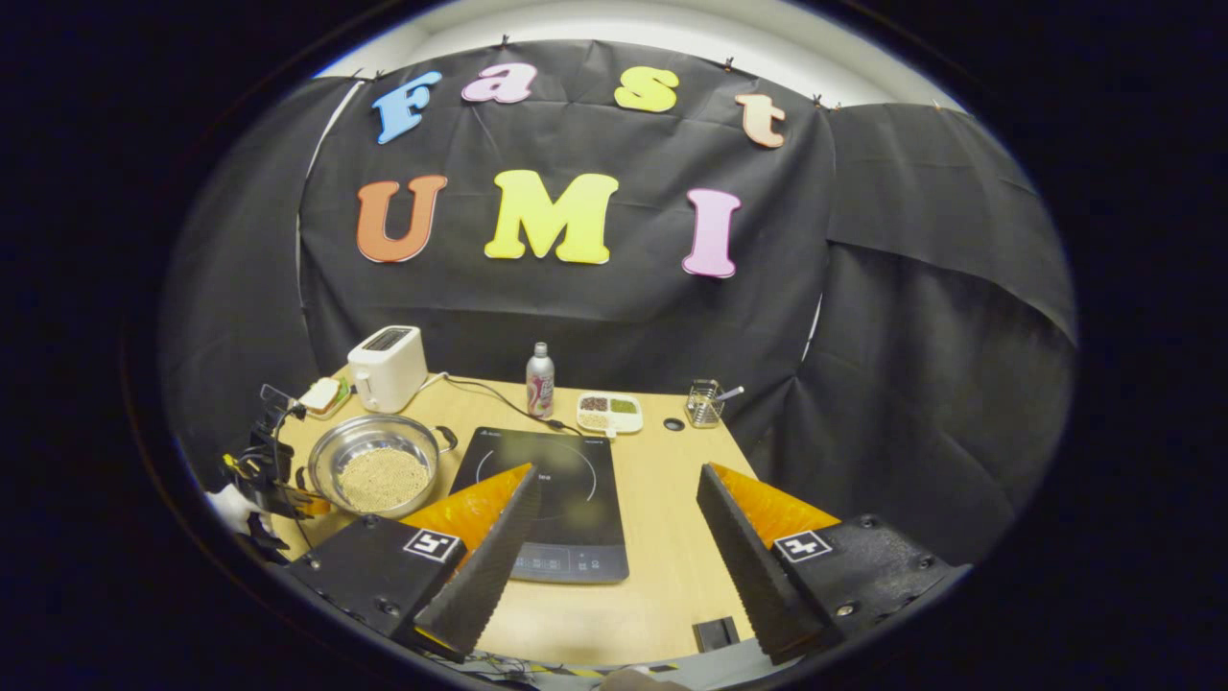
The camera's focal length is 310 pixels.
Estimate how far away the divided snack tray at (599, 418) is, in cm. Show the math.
Actual size ~ 16.4 cm
Opposite edges: (576, 410), (642, 418)
Size in pixels = sqrt((642 - 576)**2 + (418 - 410)**2) = 66 px
Depth = focal length * actual size / size in pixels = 310 * 16.4 / 66 = 77.0 cm
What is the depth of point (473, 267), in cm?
81.2
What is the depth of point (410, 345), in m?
0.671
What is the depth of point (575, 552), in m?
0.333
